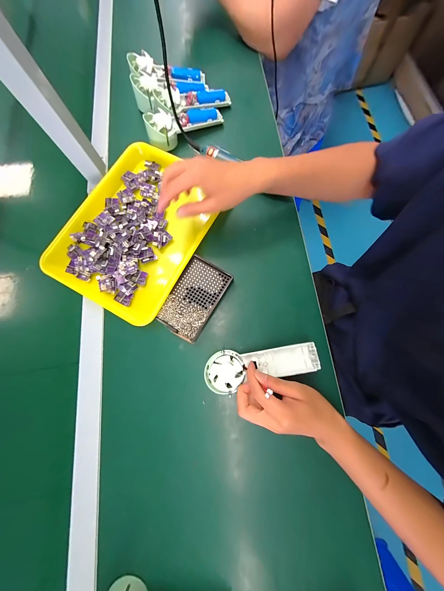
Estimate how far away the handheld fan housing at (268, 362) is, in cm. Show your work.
Edge pixels: (204, 378), (316, 348)
Physical size ≈ 18.3 cm
Size in pixels = √((316 - 204)² + (378 - 348)²) = 116 px
Focal length ≈ 190 px
Depth = focal length · physical size / size in pixels = 190 · 18.3 / 116 = 30.0 cm
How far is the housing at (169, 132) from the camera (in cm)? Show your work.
Edge pixels: (147, 135), (219, 112)
Physical size ≈ 16.7 cm
Size in pixels = √((219 - 147)² + (135 - 112)²) = 76 px
Depth = focal length · physical size / size in pixels = 190 · 16.7 / 76 = 41.8 cm
